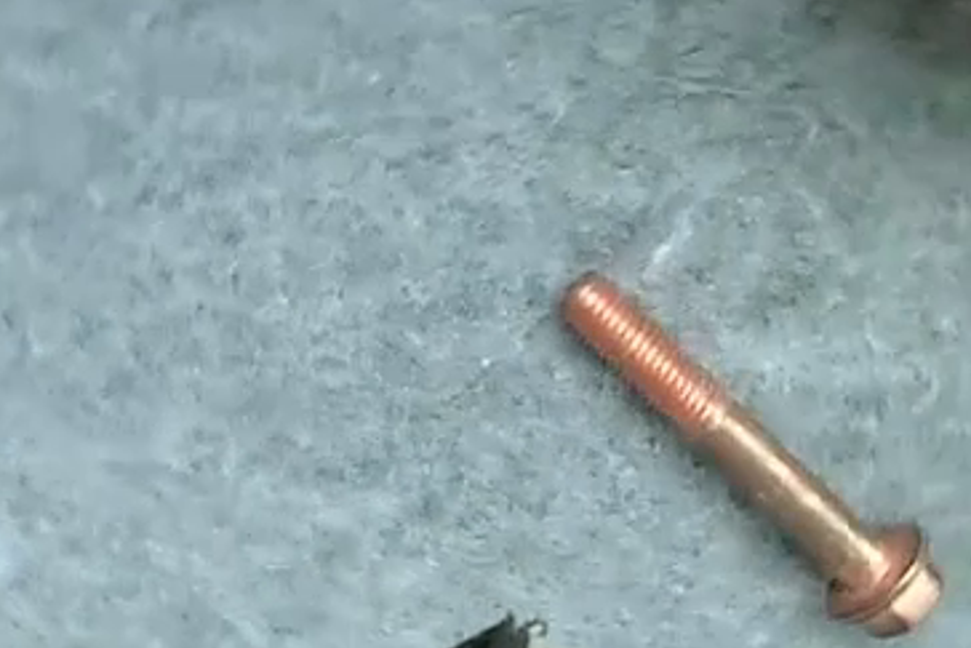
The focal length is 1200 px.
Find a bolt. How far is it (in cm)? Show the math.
Location: (886, 585)
Edge pixels: (569, 327), (927, 614)
Size in the image = √((927 − 569)² + (614 − 327)²) = 459 px
Real size ≈ 7.4 cm
Depth = focal length × real size / size in the image = 1200 × 7.4 / 459 = 19.3 cm
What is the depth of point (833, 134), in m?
0.172
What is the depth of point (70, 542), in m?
0.201
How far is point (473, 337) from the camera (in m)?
0.185
